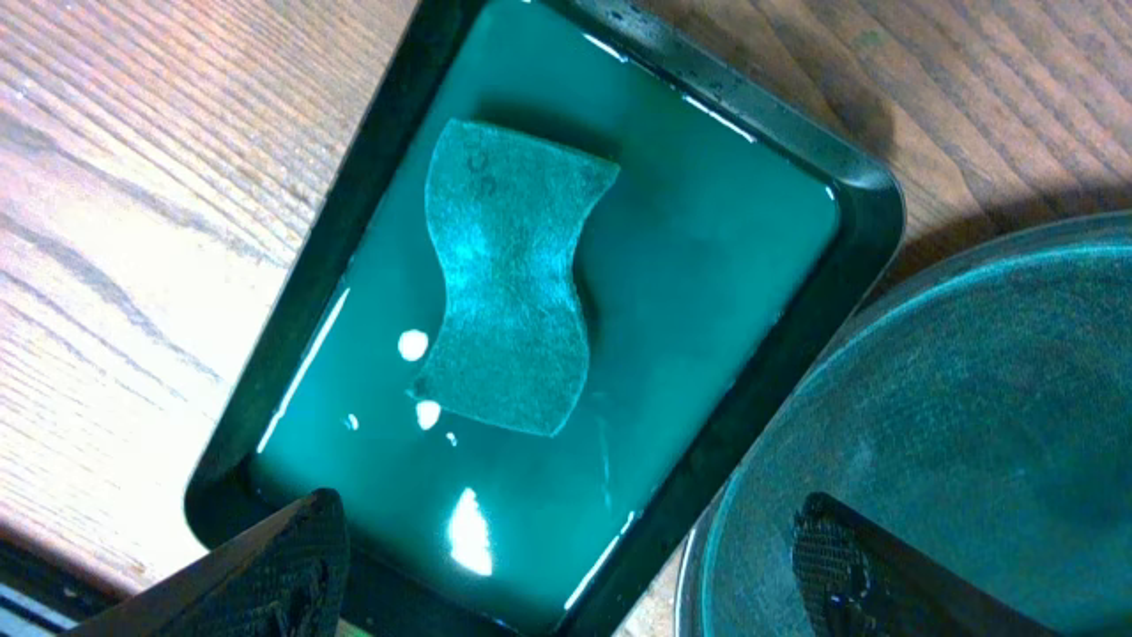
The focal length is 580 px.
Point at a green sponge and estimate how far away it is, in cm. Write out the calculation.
Pixel: (517, 188)
Edge pixels: (484, 422), (528, 137)
Span in the image = sqrt((528 - 484)^2 + (422 - 137)^2) = 288 px
Actual span: about 11.3 cm
Depth = focal length * actual span / span in the image = 580 * 11.3 / 288 = 22.8 cm
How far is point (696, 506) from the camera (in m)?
0.24
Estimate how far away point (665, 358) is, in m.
0.26
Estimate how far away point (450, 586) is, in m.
0.29
